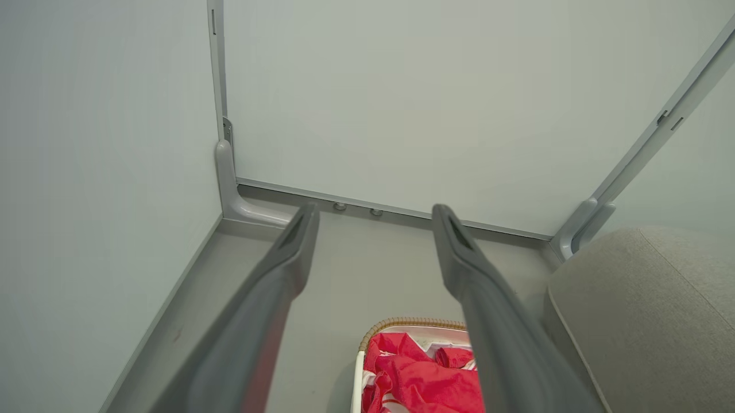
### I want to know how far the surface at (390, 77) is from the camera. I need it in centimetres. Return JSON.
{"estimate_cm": 56.6}

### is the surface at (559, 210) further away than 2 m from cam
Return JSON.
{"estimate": false}

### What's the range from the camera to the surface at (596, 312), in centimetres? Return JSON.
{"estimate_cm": 48.3}

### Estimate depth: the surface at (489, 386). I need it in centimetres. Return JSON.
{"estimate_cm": 6.1}

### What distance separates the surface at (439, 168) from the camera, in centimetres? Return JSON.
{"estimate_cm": 69.8}

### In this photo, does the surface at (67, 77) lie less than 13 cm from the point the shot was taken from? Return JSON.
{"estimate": false}

